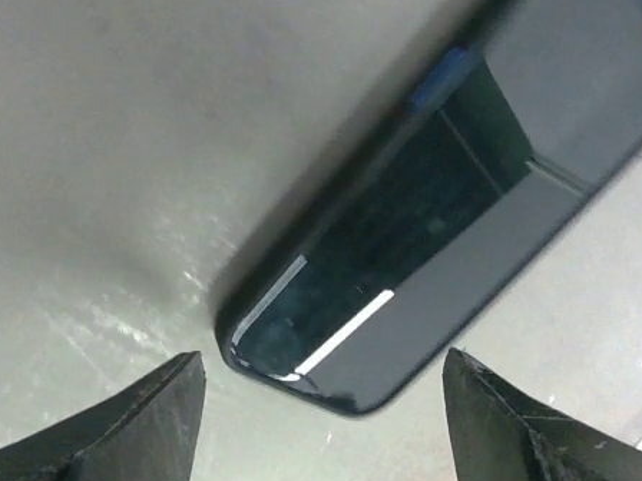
Teleop check — nudging the hand 40 millimeters forward, would it still be short of the black phone seen at (558, 82)? True or false? True.
Determine whether the gripper is lined up with the black phone seen at (558, 82) to a tolerance of 50 millimeters. True or false? False.
